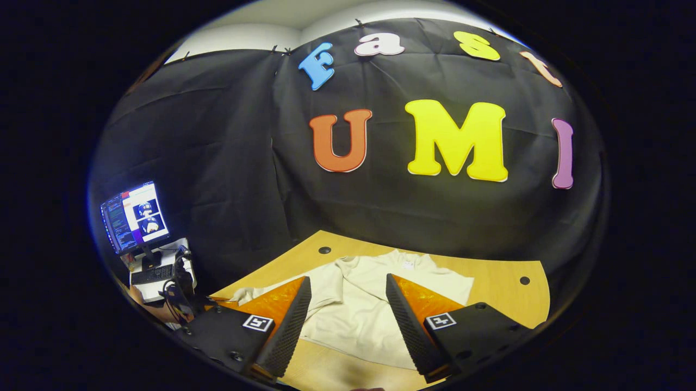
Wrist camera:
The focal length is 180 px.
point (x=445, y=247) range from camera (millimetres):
589
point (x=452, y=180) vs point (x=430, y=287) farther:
point (x=452, y=180)
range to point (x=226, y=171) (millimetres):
749
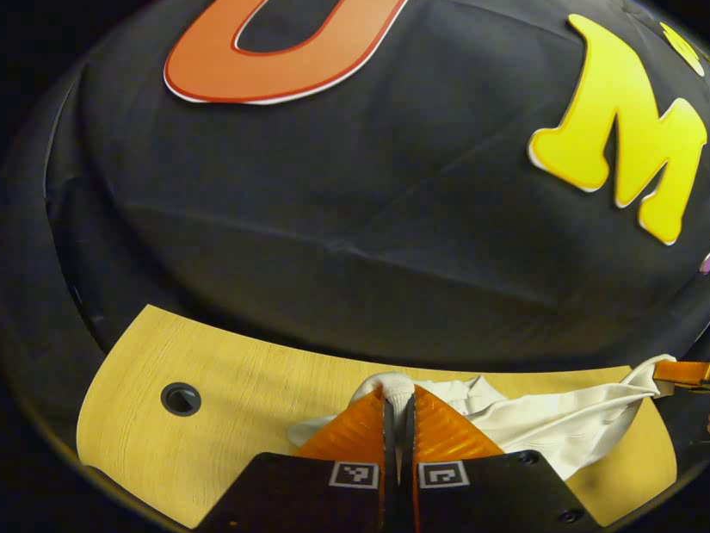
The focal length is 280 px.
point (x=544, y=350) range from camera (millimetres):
361
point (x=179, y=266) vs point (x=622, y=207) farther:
point (x=179, y=266)
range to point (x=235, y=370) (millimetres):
302
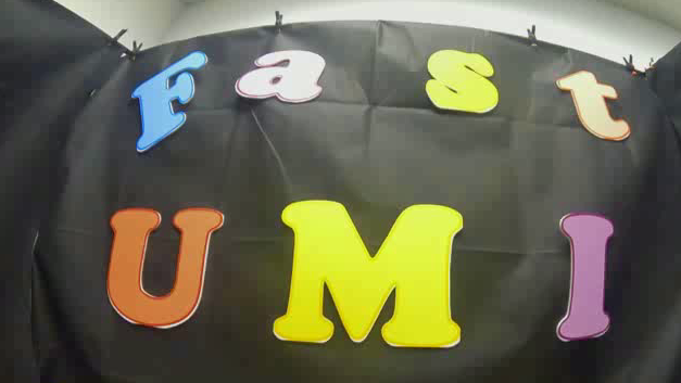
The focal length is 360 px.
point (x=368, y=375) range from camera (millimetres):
542
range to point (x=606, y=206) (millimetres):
658
